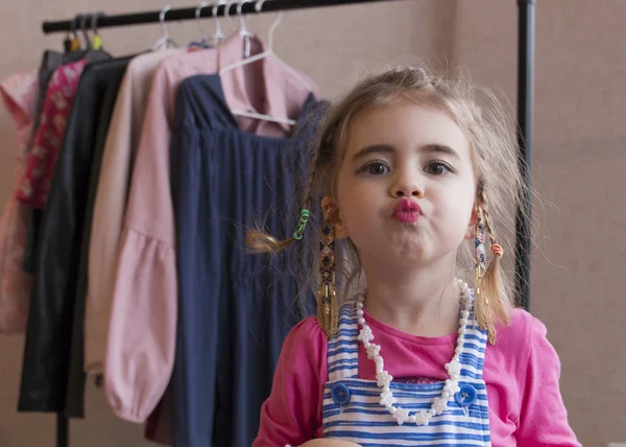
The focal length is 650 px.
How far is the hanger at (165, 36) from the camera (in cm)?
147.0
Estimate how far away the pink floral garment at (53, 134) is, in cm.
136.5
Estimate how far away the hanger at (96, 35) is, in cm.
146.6
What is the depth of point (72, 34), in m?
1.519
